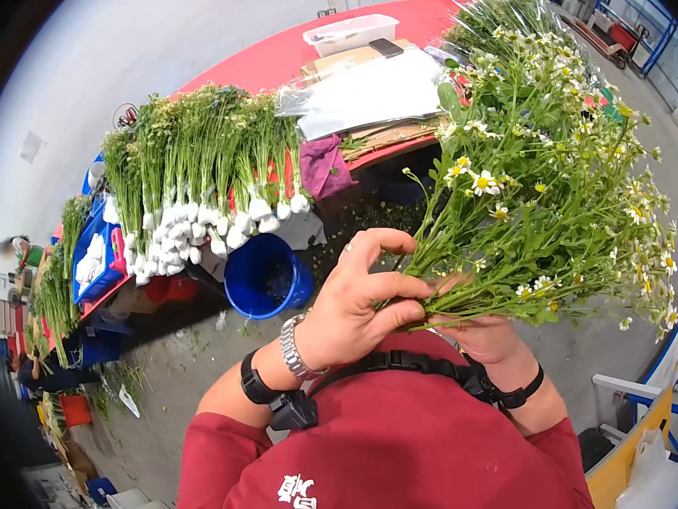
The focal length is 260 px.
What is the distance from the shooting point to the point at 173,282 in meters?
1.440

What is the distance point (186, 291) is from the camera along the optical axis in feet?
5.240

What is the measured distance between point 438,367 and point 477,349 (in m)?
0.111

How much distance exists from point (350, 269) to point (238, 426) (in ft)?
0.773

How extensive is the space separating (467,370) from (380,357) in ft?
0.436

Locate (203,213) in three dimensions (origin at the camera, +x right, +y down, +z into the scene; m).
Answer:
(-0.462, -0.141, 0.798)

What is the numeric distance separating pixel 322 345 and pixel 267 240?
992 millimetres

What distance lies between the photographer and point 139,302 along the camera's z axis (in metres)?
1.523

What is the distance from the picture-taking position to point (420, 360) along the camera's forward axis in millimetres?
319

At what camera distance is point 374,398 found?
0.893 feet

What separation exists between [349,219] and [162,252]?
42.98 inches

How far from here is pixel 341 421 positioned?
0.247m

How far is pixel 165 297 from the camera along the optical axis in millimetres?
1594

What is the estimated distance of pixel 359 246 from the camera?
0.232m

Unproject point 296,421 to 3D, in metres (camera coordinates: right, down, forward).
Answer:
(-0.048, 0.174, 0.232)

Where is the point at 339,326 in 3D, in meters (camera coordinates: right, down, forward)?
(0.000, 0.060, 0.213)

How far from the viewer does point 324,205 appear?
5.290ft
